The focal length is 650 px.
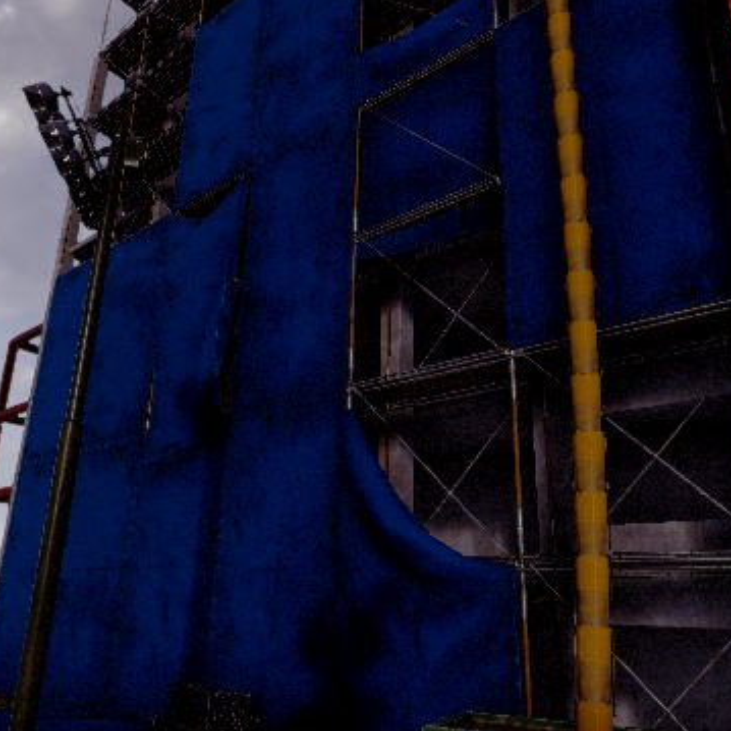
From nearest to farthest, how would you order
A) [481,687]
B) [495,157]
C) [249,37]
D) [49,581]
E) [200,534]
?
[49,581], [481,687], [495,157], [200,534], [249,37]

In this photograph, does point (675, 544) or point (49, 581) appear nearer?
point (49, 581)

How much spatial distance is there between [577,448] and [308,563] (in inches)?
262

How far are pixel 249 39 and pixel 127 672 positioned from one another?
802 inches

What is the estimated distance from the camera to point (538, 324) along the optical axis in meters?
12.6

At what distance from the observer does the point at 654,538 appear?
11963mm

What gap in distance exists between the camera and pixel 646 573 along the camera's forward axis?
467 inches

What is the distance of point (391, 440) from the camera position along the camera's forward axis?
16.0m

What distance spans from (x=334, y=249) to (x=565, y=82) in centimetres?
635

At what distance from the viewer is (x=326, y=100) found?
1891 centimetres

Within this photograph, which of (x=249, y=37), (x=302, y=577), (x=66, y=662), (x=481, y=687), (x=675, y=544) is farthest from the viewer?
(x=249, y=37)

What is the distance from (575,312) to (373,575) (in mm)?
6340

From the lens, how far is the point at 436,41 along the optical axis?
16924 mm

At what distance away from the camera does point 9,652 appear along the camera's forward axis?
20636 mm

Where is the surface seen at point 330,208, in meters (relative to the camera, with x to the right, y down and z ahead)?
(-0.95, -4.07, 17.38)

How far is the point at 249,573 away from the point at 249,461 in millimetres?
2787

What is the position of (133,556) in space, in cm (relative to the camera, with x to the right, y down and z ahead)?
(-669, 553, 1809)

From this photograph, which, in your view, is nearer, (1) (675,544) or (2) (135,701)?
(1) (675,544)

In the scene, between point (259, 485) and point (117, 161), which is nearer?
point (117, 161)

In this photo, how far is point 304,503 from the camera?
48.5 ft

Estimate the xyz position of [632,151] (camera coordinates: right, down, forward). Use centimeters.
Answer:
(489, -390, 1258)

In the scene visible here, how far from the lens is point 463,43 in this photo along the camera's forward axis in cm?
1616

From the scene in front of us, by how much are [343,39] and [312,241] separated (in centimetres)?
638
